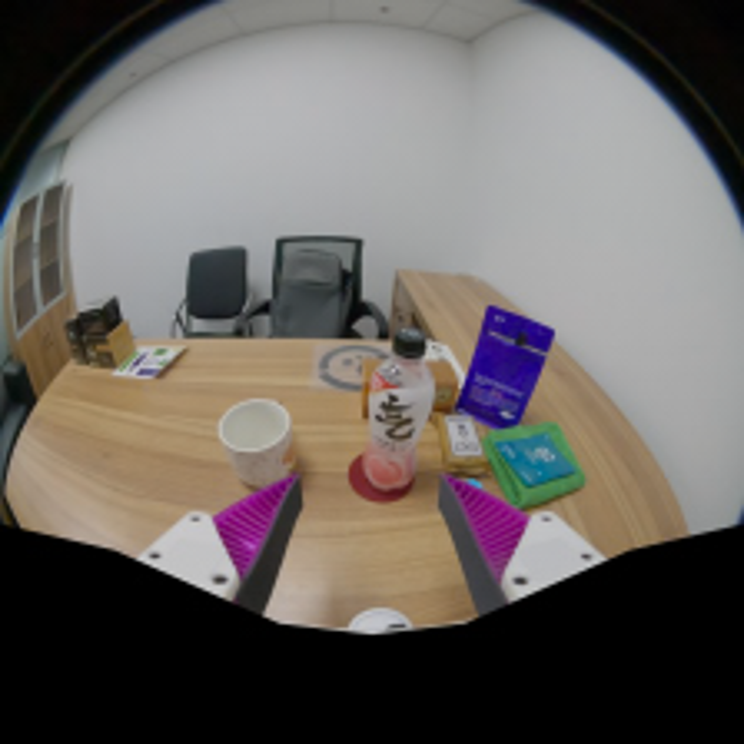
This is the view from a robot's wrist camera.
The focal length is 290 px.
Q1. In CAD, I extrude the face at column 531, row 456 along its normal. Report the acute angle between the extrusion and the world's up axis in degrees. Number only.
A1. 5

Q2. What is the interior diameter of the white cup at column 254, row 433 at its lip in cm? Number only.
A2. 8.4

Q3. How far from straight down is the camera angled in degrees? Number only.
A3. 56

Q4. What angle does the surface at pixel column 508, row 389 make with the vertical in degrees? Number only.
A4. 10

